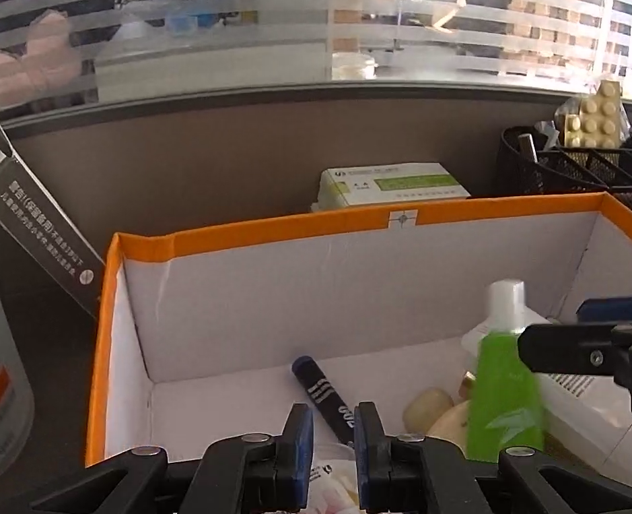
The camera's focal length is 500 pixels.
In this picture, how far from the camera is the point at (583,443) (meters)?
about 0.187 m

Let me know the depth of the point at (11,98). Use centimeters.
about 27.7 cm

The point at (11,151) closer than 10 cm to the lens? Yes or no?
no

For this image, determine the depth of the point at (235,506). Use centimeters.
about 7.0 cm

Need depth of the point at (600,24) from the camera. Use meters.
about 0.344 m

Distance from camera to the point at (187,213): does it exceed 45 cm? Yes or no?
no

